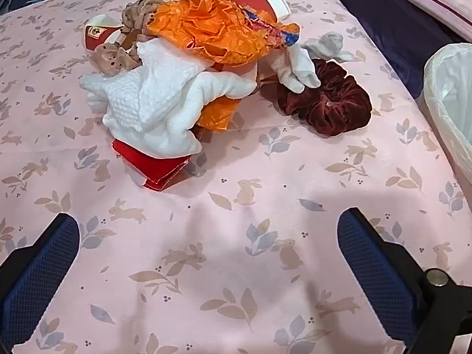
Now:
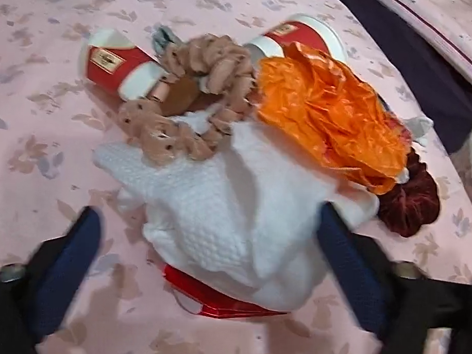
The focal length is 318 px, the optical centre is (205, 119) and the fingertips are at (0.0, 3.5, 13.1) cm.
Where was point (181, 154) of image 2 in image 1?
[123, 68]
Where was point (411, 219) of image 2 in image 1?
[333, 119]
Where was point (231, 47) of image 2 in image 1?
[150, 0]
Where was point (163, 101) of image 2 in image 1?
[121, 44]
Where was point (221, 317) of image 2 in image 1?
[161, 190]
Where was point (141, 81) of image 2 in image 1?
[113, 40]
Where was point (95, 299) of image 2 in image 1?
[78, 182]
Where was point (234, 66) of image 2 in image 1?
[144, 11]
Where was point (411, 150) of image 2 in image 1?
[334, 65]
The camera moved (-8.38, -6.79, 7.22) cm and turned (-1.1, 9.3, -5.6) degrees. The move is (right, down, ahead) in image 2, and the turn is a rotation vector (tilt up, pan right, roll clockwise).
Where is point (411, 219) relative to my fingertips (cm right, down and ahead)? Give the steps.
In image 1: (333, 119)
Lens distortion: too large to triangulate
Depth ≈ 18.3 cm
Right of the camera ≈ 14.6 cm
Down from the camera ≈ 7.1 cm
From the fingertips = (right, down, depth) - fingertips = (14.6, 7.1, 18.3) - (0.0, 3.5, 13.1) = (14.6, 3.6, 5.2) cm
Between the fingers? no
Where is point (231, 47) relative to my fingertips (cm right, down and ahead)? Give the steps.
In image 1: (150, 0)
Lens distortion: small
With the camera's turn undone = (150, 0) rotated by (1.1, -9.3, 5.6) degrees = (107, -20)
Disparity in x = 107 - 231 = -124 px
Pixels from centre = 107 - 205 = -98 px
Depth = (focal length × move right - pixels from centre × move ahead) / disparity = (318 × (-8.38) - (-98) × 7.22) / (-124) = (-2664.84 - (-707.56)) / (-124) = -1957.28 / (-124) = 15.8 cm
Right of the camera = (x - centre x) × depth / focal length = (231 - 205) × 15.8 / 318 = 1.3 cm
Down from the camera = (y - centre y) × depth / focal length = (47 - 119) × 15.8 / 318 = -3.6 cm
From the fingertips = (right, down, depth) - fingertips = (1.3, -3.6, 15.8) - (0.0, 3.5, 13.1) = (1.3, -7.1, 2.7) cm
Between the fingers? no
